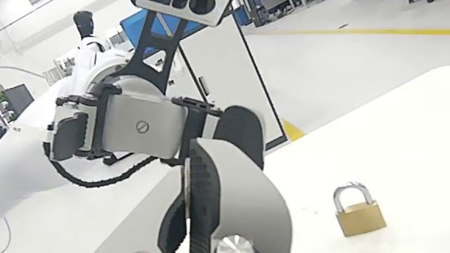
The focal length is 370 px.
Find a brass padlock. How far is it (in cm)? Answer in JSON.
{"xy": [363, 217], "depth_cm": 39.5}
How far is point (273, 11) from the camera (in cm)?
571.8
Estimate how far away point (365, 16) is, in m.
4.226
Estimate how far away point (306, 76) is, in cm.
334.9
